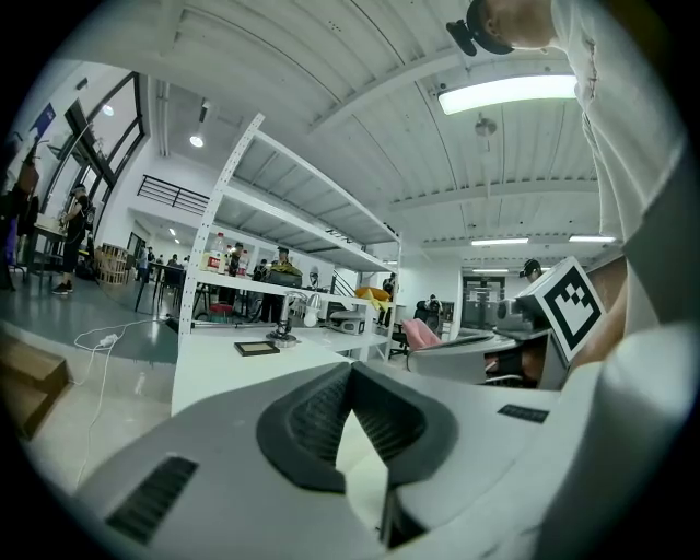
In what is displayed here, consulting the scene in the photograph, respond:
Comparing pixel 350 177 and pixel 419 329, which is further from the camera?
pixel 350 177

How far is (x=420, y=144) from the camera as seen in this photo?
153.8cm

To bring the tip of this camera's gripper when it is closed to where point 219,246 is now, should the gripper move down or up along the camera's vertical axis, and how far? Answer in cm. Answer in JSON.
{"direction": "up", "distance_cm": 21.5}

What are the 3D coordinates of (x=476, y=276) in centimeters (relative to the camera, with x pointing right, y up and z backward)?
(437.2, 6.5, -484.2)

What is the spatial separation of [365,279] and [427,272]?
3.235 m

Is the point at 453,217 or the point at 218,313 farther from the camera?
the point at 453,217

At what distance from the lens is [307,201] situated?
56.28 inches

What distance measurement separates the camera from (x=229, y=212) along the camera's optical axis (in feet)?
2.818

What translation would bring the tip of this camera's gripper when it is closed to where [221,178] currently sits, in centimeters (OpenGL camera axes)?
(-59.4, 51.1, -46.6)

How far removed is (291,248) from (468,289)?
583.2cm

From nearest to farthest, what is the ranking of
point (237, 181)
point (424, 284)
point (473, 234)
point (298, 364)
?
point (298, 364) < point (237, 181) < point (473, 234) < point (424, 284)

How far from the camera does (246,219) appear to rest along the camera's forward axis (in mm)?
958

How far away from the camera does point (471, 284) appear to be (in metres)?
4.896

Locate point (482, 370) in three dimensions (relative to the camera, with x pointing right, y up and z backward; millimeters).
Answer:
(101, -70, -95)

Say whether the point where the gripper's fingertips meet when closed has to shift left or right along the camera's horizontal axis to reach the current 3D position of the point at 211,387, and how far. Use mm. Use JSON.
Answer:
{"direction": "left", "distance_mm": 314}

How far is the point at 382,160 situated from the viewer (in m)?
1.906

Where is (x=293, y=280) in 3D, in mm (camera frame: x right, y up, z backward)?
(-430, -19, -1241)

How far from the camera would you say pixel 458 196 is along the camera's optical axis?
6.915 feet

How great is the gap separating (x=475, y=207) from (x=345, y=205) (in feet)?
8.462

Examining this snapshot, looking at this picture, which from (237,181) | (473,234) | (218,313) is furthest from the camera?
(473,234)

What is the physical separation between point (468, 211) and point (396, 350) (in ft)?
9.713

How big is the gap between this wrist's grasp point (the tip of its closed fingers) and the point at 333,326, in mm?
1780

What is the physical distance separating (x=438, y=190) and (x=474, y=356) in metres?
2.947

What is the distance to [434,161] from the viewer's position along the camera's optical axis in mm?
1733

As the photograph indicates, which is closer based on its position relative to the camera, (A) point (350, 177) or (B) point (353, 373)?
(B) point (353, 373)

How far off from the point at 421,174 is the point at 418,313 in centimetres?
239.5

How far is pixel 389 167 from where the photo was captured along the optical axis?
2026 mm
